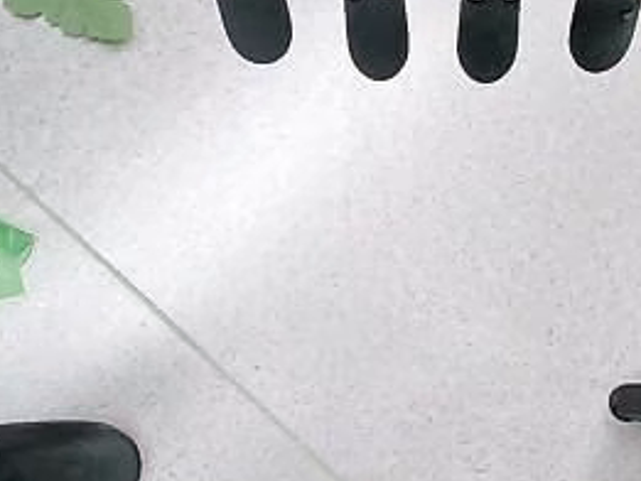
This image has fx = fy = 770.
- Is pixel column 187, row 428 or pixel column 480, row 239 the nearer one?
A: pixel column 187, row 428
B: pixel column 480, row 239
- A
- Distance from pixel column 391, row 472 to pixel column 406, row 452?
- 2.1 cm
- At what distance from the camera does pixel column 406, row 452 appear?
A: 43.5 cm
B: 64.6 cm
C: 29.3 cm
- B
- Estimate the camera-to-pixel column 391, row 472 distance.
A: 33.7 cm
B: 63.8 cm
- B
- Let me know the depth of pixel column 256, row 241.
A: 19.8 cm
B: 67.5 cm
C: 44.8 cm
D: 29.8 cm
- B
